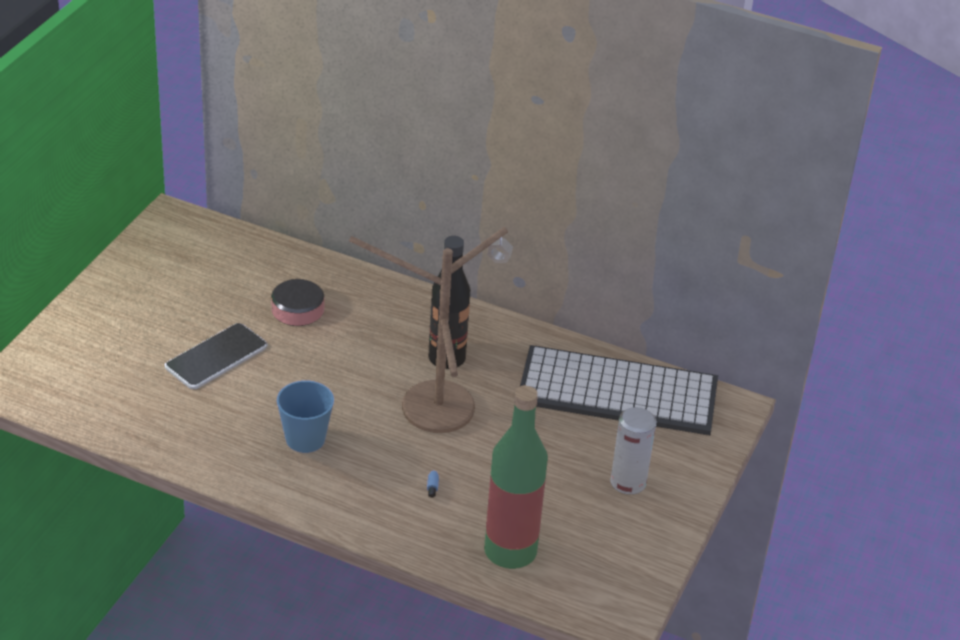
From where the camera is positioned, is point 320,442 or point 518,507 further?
point 320,442

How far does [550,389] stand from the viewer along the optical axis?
2.960m

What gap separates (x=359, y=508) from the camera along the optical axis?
9.084ft

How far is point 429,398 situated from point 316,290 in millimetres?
290

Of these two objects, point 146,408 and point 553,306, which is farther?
point 553,306

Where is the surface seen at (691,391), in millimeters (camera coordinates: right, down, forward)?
(328, 111, 2976)

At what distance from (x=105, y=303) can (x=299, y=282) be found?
312 mm

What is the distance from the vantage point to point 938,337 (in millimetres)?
4410

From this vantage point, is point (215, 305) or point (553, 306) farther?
point (553, 306)

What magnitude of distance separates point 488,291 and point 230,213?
51.9cm

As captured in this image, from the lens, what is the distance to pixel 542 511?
2785 millimetres

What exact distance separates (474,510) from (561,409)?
253 millimetres

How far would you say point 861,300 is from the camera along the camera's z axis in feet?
14.751

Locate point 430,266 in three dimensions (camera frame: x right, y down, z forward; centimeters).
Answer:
(-8.7, -9.4, 339.0)

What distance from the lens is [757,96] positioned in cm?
289.8

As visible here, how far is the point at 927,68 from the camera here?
5.283 meters

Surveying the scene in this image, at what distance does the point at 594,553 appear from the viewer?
272.8 cm
